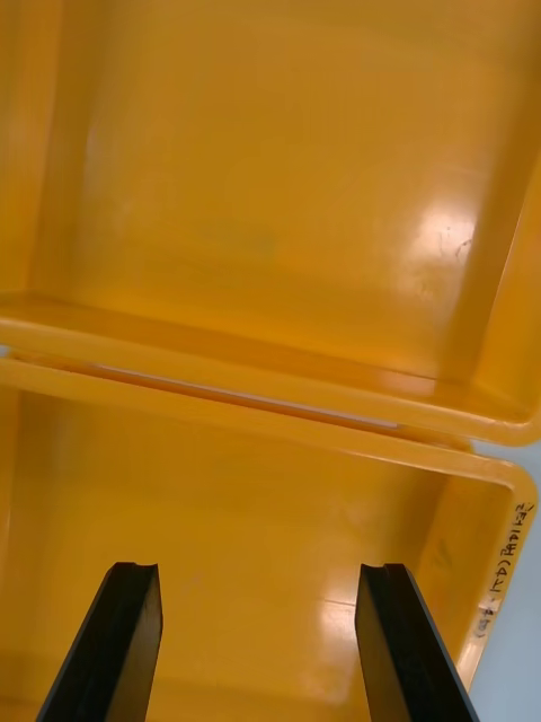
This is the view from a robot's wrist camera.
Is the bins at (225, 351) more distant from the camera than 0.51 m? no
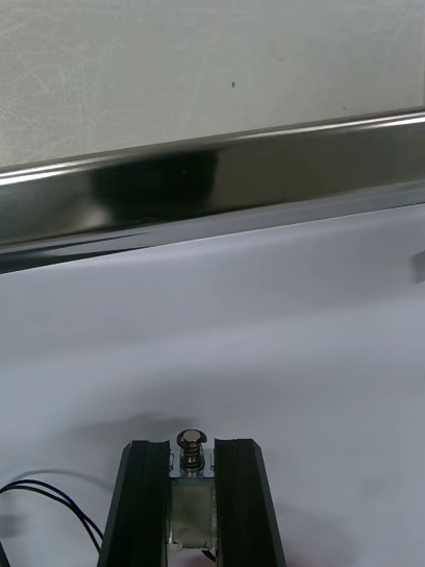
Is the tray at (208, 181) more distant from the camera than 0.14 m? no
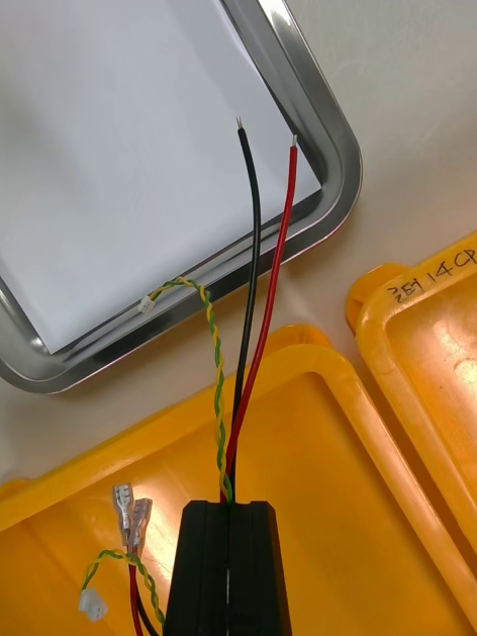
Is the bin at (329, 481) more distant from the camera than 0.55 m? no
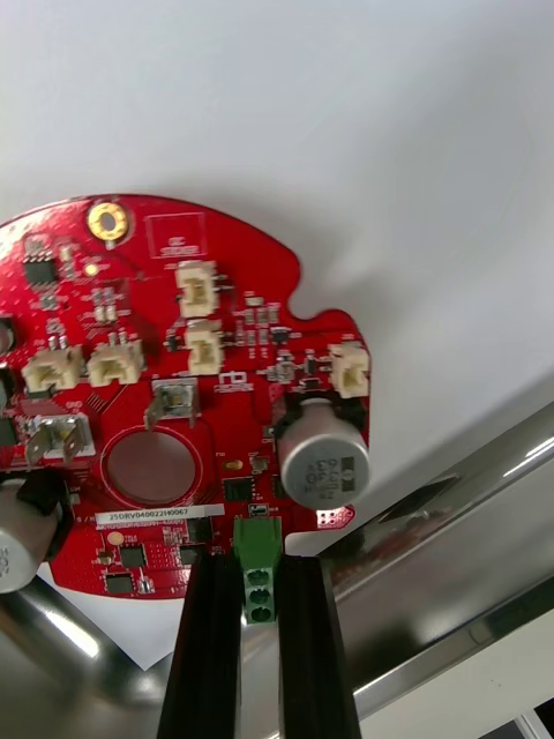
Is the tray at (463, 555) more distant from the camera than 0.21 m? no
